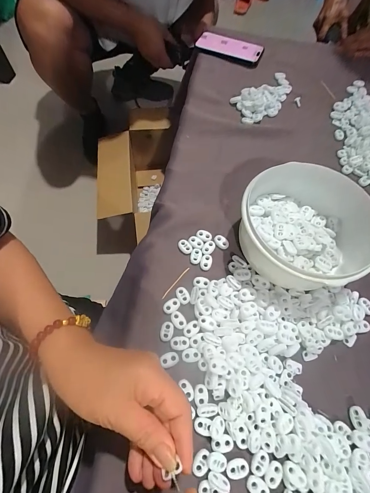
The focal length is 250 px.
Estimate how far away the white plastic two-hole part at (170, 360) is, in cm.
29.1
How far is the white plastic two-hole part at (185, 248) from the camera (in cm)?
35.2
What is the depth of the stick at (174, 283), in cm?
33.1
